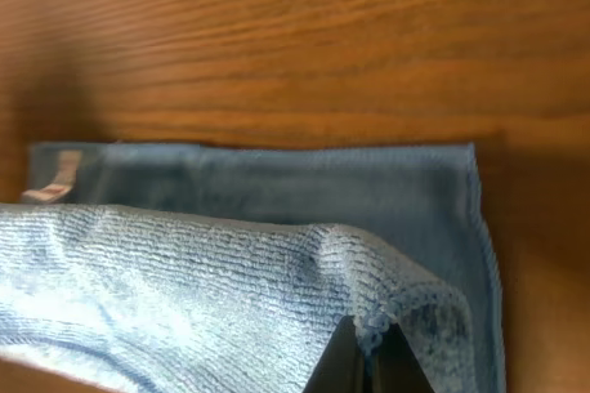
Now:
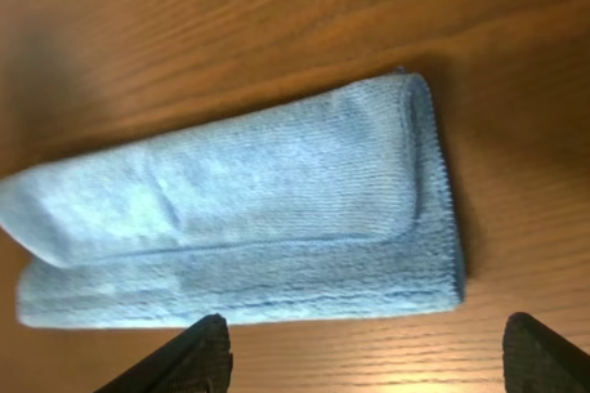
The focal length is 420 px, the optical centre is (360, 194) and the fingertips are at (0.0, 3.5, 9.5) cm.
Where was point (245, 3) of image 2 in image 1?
[305, 20]
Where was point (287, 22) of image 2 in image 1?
[351, 52]
